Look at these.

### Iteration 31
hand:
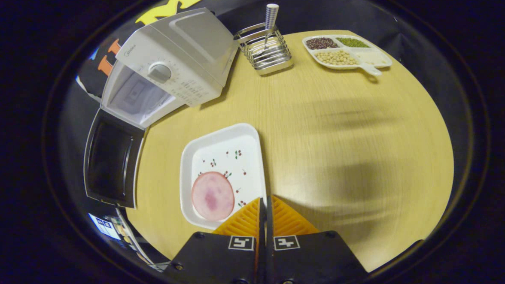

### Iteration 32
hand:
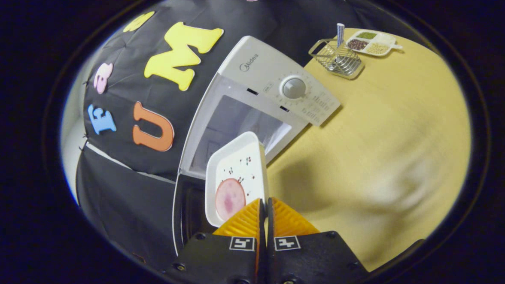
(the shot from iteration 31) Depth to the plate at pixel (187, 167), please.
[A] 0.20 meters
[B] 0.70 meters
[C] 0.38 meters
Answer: A
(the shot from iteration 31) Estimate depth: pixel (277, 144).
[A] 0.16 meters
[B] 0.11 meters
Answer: A
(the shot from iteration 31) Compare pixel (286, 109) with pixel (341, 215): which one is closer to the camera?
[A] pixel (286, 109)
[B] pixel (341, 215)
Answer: B
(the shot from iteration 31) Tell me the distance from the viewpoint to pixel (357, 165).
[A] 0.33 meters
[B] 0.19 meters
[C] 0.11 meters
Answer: C
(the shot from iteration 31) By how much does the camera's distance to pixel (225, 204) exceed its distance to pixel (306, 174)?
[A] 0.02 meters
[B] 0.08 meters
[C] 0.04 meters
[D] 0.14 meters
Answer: A
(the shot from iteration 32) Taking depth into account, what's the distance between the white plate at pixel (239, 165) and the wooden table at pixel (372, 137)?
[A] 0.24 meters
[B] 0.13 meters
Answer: A
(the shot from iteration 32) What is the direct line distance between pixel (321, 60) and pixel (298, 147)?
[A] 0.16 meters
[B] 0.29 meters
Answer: B
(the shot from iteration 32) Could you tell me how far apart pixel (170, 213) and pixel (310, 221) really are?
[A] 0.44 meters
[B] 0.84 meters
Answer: B
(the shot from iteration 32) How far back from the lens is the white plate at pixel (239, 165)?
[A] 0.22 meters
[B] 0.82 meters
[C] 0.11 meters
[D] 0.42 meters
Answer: A
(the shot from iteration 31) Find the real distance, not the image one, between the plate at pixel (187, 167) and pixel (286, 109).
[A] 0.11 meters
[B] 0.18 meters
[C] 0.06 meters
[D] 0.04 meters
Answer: B
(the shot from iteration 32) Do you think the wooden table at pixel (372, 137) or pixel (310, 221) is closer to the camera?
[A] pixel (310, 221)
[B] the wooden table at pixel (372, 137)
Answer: B
